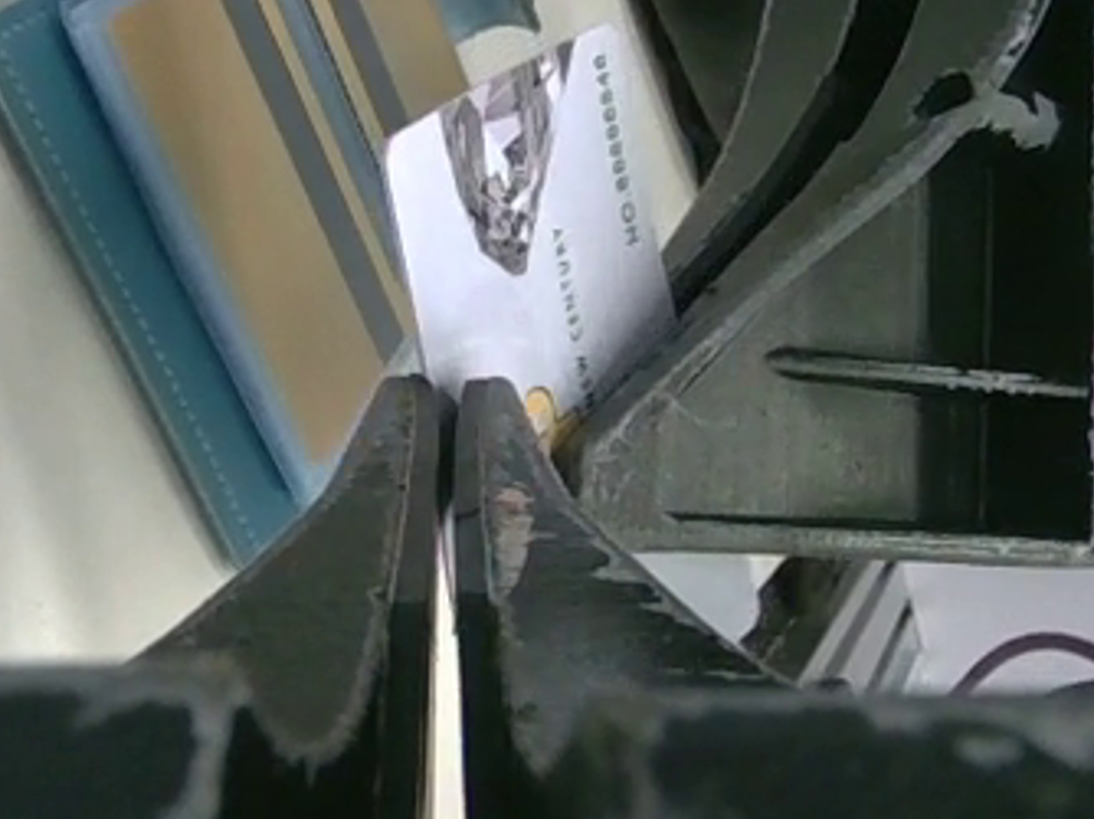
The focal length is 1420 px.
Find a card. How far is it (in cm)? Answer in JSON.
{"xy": [512, 171], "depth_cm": 15.5}
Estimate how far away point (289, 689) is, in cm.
7.2
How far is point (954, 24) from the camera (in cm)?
19.6
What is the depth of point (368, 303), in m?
0.277
